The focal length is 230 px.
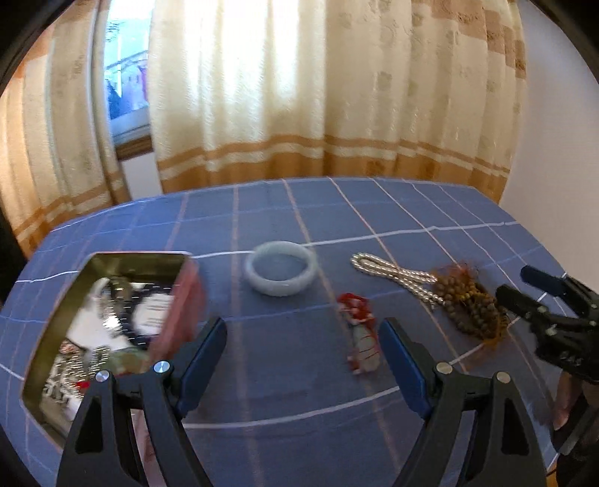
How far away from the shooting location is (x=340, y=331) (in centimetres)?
18.5

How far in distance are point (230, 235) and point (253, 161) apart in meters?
0.474

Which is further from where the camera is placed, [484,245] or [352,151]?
[352,151]

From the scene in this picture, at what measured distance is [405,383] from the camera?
0.073 meters

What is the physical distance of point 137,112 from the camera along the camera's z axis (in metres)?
0.560

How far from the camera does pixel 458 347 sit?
0.164 meters

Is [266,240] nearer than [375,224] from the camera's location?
Yes

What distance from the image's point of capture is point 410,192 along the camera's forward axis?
16.17 inches

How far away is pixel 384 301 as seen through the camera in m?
0.210

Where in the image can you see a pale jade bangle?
[280,268]

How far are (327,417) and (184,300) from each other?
13.5cm

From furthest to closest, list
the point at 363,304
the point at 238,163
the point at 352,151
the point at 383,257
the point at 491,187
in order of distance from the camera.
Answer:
1. the point at 491,187
2. the point at 352,151
3. the point at 238,163
4. the point at 383,257
5. the point at 363,304

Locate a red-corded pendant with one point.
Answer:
(361, 343)

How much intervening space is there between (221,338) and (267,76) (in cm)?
71.4

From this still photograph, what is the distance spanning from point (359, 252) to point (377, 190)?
0.643ft

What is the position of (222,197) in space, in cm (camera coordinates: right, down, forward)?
(-13.1, -10.2, 35.8)

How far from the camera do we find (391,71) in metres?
0.541

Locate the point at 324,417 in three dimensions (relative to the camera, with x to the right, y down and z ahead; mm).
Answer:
(16, 107, 129)

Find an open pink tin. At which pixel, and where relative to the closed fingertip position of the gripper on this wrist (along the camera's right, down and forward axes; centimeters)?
[176, 300], offset (-9.2, -0.4, 1.9)

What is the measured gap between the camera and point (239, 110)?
1.824ft

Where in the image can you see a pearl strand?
(393, 275)
